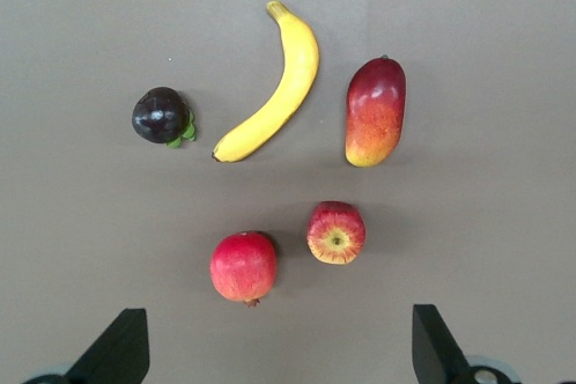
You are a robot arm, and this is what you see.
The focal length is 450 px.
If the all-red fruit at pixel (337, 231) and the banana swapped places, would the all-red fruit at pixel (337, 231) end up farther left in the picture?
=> Yes.
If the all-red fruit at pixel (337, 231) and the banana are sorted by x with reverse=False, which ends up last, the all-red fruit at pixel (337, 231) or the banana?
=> The all-red fruit.
